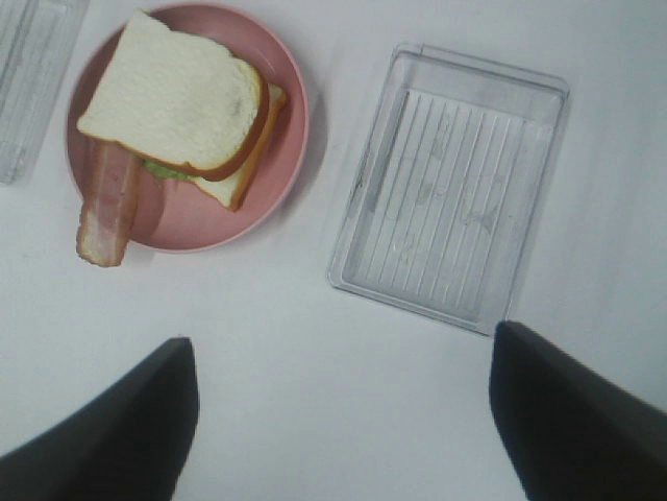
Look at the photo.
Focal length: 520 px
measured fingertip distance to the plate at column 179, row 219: 0.347 meters
